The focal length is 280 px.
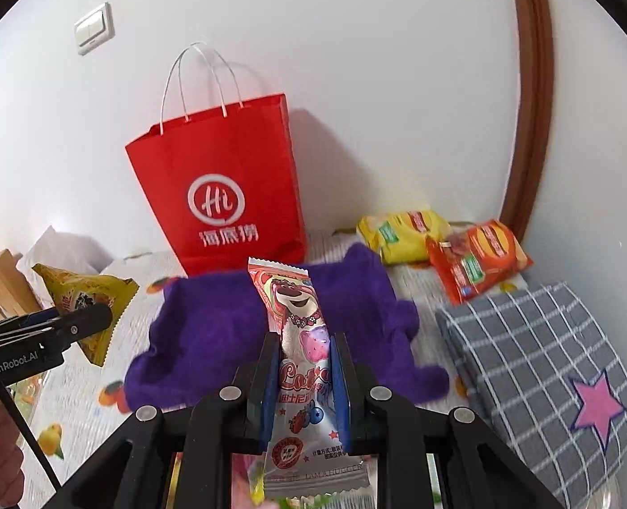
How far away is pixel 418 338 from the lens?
13.12 inches

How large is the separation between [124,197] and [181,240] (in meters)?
0.213

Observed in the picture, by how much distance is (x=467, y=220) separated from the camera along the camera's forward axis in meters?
0.563

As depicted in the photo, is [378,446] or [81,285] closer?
[378,446]

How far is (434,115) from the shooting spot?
1.378 feet

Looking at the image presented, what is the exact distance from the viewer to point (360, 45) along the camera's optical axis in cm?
34.2

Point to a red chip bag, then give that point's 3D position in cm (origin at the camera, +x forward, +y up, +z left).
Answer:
(474, 262), at (36.9, -0.9, -24.6)

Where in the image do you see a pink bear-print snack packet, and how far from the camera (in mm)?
(298, 323), 116 mm

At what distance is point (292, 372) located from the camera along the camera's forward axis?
10.4cm

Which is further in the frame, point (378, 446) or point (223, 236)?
point (223, 236)

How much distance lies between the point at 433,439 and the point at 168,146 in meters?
0.390

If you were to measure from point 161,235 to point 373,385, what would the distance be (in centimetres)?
58.7

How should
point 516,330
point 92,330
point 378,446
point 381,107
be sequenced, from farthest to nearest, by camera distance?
point 381,107 → point 516,330 → point 92,330 → point 378,446

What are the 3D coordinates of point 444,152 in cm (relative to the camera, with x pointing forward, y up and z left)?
(46.5, 20.1, -25.4)

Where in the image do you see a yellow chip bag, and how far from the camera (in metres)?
(403,233), 0.445 metres

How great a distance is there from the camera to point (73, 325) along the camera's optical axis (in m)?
0.116

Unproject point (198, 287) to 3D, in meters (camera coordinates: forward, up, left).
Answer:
(0.418, -0.053, 0.188)

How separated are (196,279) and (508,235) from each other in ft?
1.755

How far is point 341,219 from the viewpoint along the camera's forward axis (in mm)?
550

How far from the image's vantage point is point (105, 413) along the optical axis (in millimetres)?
253

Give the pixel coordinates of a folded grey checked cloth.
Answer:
[537,369]
